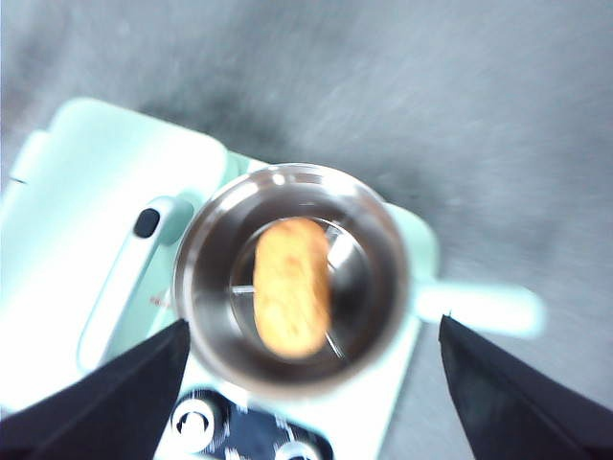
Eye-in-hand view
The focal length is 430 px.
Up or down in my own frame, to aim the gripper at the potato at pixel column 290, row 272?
The gripper should go down.
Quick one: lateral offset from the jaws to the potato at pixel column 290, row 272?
Roughly 1.6 centimetres to the left.
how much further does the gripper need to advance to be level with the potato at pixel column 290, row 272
Roughly 13.9 centimetres.
